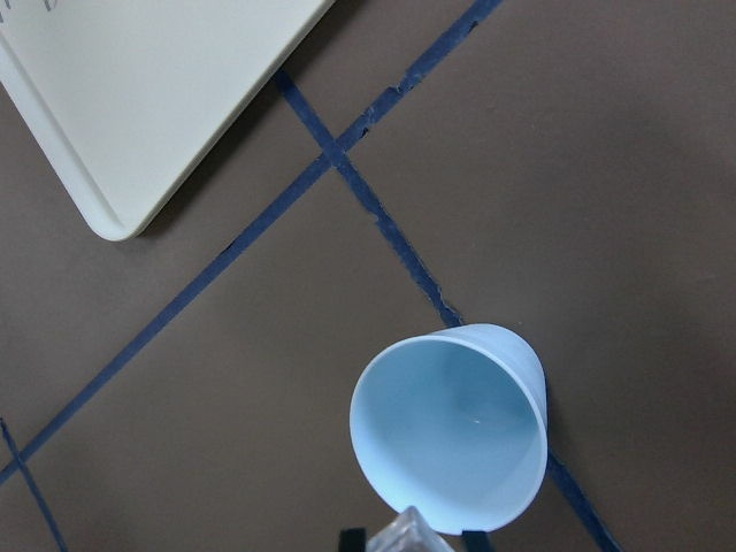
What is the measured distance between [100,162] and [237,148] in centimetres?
12.1

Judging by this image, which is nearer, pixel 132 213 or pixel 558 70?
pixel 558 70

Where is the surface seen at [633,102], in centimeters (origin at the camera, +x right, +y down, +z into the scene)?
(11.8, -7.6, 23.7)

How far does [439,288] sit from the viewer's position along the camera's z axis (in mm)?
282

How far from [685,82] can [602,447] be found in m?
0.17

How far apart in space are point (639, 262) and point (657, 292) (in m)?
0.01

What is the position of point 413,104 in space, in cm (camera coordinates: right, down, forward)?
(2.3, -8.9, 27.9)

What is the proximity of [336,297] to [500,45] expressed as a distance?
15.8 cm

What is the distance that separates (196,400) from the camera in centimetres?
36.4

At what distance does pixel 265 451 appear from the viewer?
342 millimetres

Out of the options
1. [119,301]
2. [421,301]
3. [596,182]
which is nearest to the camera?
[596,182]

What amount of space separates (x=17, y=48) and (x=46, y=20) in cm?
3.9

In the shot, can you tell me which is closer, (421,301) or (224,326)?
(421,301)

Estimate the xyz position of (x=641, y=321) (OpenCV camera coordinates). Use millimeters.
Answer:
(125, 22, 244)

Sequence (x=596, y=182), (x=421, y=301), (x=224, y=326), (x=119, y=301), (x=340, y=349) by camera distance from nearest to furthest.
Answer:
(x=596, y=182) → (x=421, y=301) → (x=340, y=349) → (x=224, y=326) → (x=119, y=301)

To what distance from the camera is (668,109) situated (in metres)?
0.23

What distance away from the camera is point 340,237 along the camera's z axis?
30.5cm

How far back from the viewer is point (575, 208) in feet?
0.82

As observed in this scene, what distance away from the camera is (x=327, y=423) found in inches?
12.61

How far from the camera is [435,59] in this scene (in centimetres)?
27.2

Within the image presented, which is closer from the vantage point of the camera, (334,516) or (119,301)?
(334,516)

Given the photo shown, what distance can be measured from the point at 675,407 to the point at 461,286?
0.11 metres

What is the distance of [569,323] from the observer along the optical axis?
0.26m
